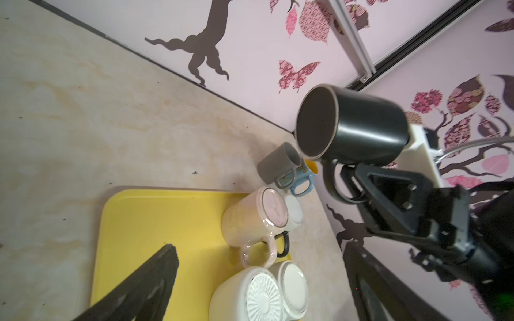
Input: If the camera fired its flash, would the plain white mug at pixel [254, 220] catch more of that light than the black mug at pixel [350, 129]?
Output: no
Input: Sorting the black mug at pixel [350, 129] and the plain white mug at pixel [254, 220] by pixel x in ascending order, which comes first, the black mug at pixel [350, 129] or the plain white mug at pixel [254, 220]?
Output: the plain white mug
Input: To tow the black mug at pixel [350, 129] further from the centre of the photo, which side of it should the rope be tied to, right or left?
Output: right
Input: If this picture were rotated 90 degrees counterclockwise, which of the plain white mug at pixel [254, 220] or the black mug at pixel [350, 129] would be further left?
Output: the black mug
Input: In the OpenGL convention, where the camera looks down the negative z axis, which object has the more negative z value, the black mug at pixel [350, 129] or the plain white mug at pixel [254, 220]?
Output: the plain white mug
